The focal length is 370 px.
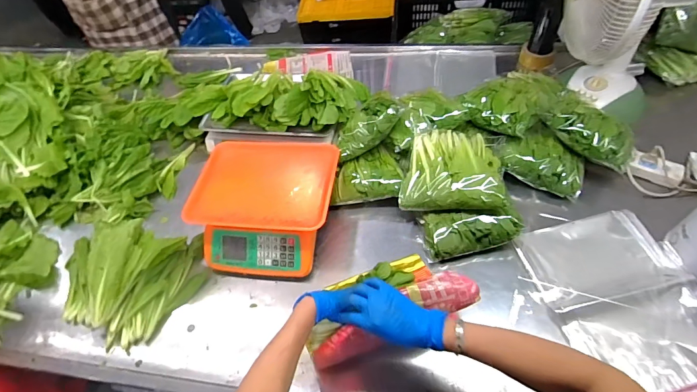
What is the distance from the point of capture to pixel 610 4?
2.220 feet

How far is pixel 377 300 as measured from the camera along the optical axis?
0.525m

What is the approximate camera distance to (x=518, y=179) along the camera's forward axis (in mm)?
824

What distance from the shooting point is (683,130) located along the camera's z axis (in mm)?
836

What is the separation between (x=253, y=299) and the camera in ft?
2.420

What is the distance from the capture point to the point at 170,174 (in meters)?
0.954

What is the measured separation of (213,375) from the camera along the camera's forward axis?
651mm

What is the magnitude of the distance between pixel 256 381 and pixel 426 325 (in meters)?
0.238

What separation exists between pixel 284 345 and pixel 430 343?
0.657ft

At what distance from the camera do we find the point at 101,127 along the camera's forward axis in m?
0.964

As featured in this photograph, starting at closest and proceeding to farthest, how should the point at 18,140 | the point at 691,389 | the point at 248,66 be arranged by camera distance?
the point at 691,389 < the point at 18,140 < the point at 248,66

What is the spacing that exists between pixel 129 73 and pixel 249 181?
0.785 meters

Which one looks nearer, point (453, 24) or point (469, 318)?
point (469, 318)

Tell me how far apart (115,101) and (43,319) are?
62.2 cm

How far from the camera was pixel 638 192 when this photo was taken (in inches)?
29.75

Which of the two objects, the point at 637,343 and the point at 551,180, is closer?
the point at 637,343

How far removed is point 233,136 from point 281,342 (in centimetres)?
58.2

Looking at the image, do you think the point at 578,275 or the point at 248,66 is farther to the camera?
the point at 248,66

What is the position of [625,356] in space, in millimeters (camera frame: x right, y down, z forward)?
(451, 261, 599)

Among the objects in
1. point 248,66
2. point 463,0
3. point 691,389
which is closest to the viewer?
point 691,389

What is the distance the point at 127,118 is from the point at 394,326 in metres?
0.969

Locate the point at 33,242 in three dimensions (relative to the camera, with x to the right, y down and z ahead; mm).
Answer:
(-736, 109, 858)

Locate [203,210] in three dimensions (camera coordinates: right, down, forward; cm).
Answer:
(-29.0, 2.8, 73.5)
